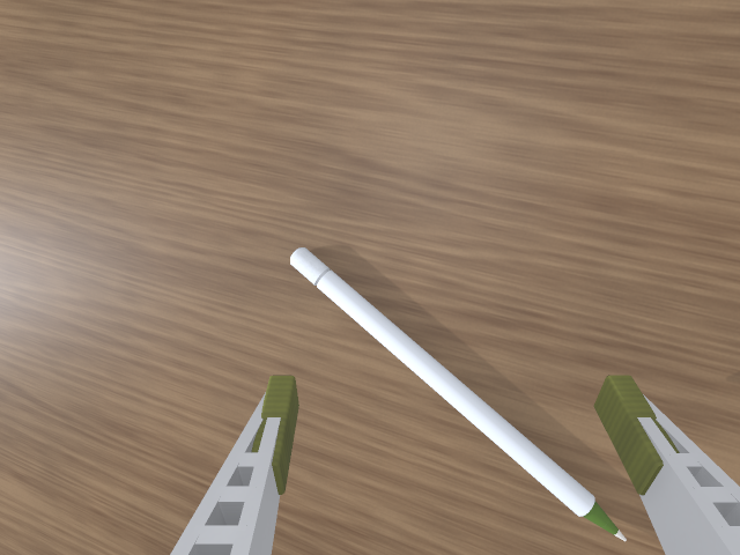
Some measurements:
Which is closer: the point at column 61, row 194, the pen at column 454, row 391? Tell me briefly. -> Should be the pen at column 454, row 391.
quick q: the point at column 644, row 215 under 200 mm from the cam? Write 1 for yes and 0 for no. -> 1
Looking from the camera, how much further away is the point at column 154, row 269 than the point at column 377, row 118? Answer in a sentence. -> Depth difference is 31 mm.
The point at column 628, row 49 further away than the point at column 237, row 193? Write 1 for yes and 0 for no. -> 0
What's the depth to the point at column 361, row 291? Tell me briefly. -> Roughly 159 mm.
